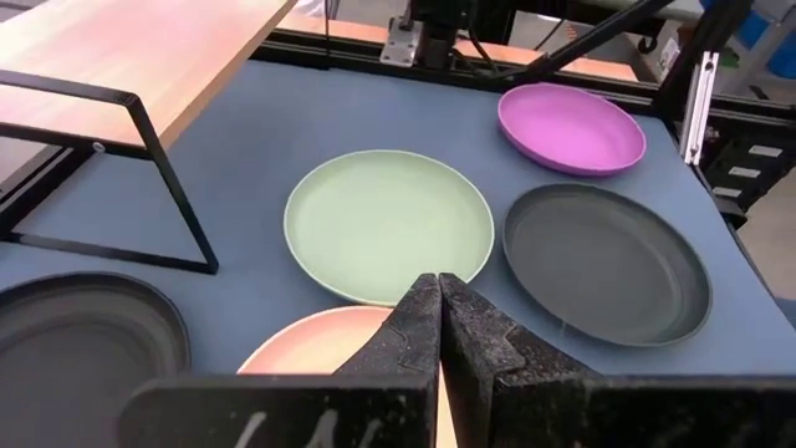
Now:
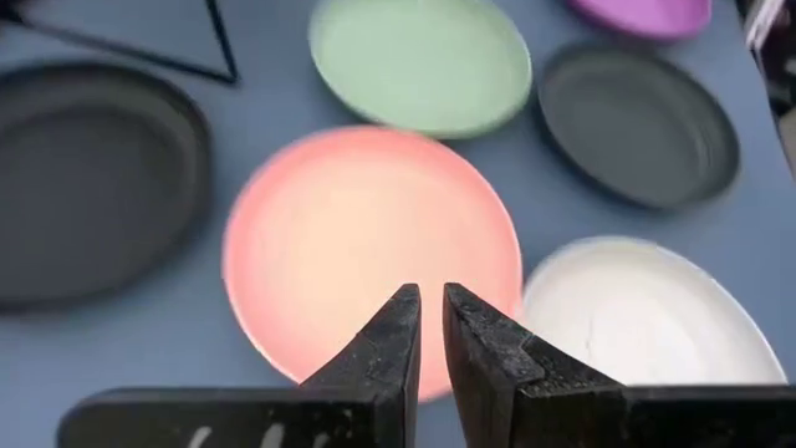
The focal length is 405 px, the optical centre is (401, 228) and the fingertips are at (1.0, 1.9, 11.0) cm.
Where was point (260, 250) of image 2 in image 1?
out of view
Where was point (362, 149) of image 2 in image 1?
[346, 324]
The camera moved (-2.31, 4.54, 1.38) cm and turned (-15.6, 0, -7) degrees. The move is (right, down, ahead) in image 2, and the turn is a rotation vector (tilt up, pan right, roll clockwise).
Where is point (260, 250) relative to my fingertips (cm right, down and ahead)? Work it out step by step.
Match in image 1: out of view, so can't triangulate
Depth by eye ~ 26.1 cm
Right of the camera = (x - centre x) * depth / focal length = (260 - 401) * 26.1 / 405 = -9.1 cm
Down from the camera = (y - centre y) * depth / focal length = (250 - 228) * 26.1 / 405 = 1.4 cm
From the fingertips = (right, down, depth) - fingertips = (-9.1, 1.4, 26.1) - (1.0, 1.9, 11.0) = (-10.1, -0.5, 15.1) cm
If I closed now, would that point be between the fingertips? no
